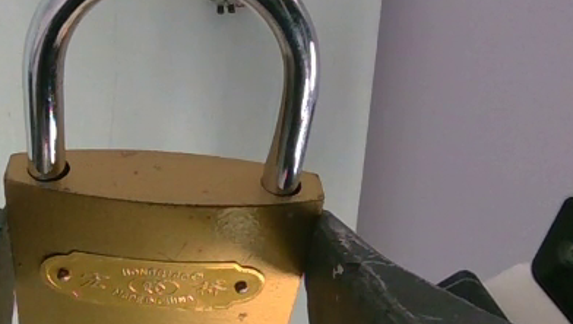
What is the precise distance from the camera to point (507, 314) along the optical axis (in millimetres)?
234

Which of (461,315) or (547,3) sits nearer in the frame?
(461,315)

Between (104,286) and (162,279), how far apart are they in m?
0.013

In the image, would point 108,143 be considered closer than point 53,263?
No

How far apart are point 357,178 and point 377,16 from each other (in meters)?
0.213

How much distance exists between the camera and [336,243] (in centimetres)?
12.4

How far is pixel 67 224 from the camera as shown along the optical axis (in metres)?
0.125

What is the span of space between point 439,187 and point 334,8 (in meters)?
0.266

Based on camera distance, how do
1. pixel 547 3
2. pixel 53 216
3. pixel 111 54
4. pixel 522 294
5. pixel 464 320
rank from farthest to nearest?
pixel 547 3 → pixel 111 54 → pixel 522 294 → pixel 53 216 → pixel 464 320

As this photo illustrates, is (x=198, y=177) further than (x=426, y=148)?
No

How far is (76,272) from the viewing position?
13.1 centimetres

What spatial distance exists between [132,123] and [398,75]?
1.603 ft

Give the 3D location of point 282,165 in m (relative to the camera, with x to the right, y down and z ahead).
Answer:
(-0.001, 0.001, 0.130)

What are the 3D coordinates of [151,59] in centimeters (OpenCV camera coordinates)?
(-11.1, -8.4, 50.3)

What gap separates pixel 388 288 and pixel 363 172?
31.33 inches

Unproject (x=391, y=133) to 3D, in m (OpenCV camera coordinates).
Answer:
(0.135, -0.039, 0.881)

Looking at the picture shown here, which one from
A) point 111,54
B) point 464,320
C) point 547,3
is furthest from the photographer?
point 547,3

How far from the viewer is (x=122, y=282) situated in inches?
5.25

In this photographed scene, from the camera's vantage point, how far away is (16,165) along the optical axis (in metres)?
0.125

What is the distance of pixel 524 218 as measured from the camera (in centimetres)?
78.3

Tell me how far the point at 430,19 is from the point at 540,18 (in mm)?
131

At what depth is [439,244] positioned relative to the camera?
0.828 meters

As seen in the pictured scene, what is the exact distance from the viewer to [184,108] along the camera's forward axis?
54.2 cm
